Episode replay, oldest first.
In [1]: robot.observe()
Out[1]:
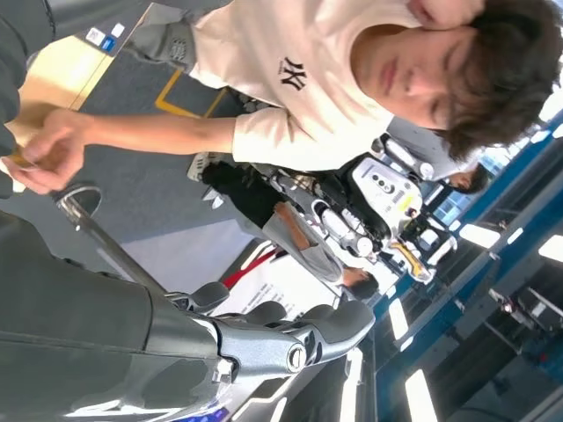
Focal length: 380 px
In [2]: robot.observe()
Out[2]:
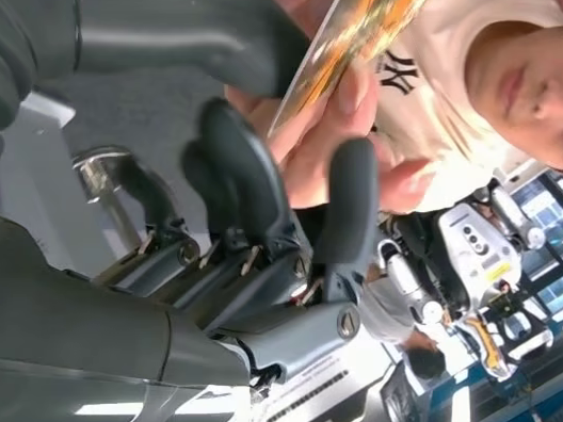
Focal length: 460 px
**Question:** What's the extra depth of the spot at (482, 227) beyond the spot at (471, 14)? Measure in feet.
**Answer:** 4.1 feet.

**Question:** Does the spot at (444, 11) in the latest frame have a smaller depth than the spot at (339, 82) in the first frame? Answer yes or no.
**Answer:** Yes.

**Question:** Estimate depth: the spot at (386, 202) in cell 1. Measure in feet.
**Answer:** 6.4 feet.

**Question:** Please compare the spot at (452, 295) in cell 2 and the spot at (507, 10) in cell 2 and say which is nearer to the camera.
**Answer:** The spot at (507, 10) in cell 2.

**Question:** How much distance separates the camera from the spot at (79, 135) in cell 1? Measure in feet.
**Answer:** 1.7 feet.

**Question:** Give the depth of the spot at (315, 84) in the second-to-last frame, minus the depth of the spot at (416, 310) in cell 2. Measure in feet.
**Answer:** -3.6 feet.

